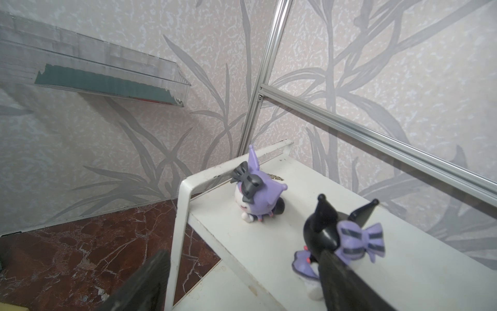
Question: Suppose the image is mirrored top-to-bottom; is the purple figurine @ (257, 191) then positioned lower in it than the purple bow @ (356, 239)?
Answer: yes

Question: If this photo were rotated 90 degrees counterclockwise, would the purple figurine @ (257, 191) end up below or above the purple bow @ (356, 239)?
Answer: below

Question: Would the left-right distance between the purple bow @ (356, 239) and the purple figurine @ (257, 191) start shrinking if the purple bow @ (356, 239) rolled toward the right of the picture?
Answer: no

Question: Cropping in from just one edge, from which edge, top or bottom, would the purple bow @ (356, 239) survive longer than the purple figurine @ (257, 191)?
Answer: top

